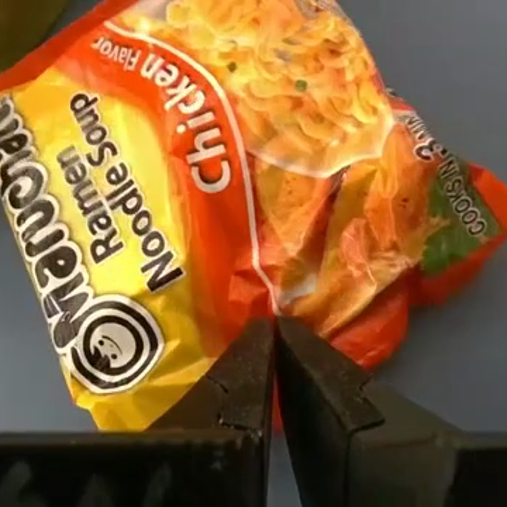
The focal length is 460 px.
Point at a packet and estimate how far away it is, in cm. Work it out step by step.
Pixel: (233, 188)
Edge pixels: (24, 260), (418, 120)
Size in the image = sqrt((418 - 24)^2 + (260 - 120)^2) = 418 px
True size ≈ 10.4 cm
Distance = focal length * true size / size in the image = 460 * 10.4 / 418 = 11.4 cm
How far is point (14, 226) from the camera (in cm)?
12.0
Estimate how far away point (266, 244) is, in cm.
10.5
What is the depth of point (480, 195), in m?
0.107
